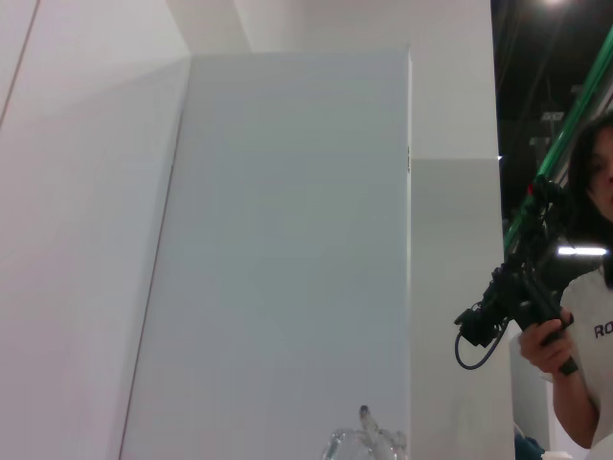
1. What is the depth value of the spot at pixel [393, 26]?
2.3 m
2. What is the depth value of the spot at pixel [452, 368]?
1.8 m
3. What is the depth value of the spot at pixel [573, 112]?
4.0 m
